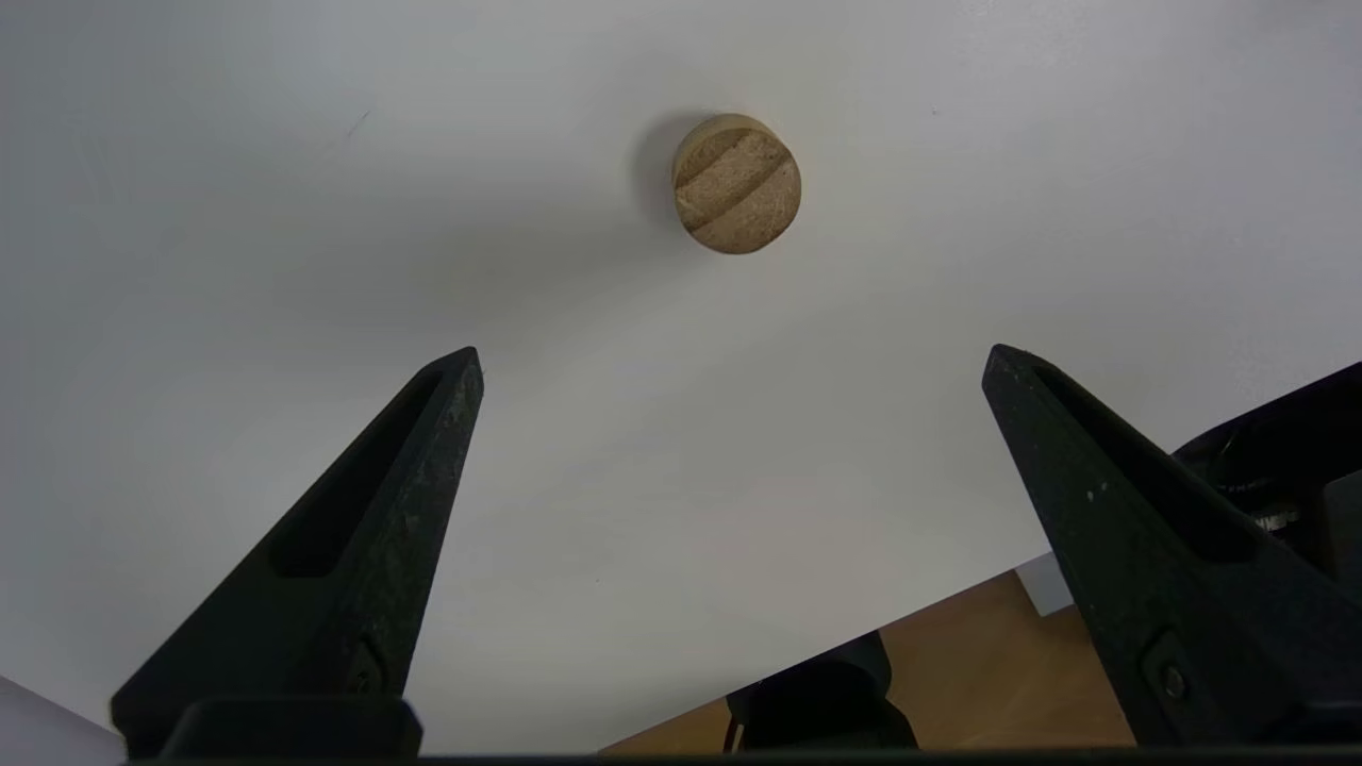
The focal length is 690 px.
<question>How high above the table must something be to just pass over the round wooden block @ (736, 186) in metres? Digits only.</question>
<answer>0.02</answer>
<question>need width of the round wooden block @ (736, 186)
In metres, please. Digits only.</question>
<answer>0.03</answer>
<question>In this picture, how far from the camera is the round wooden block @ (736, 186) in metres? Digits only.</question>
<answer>0.17</answer>
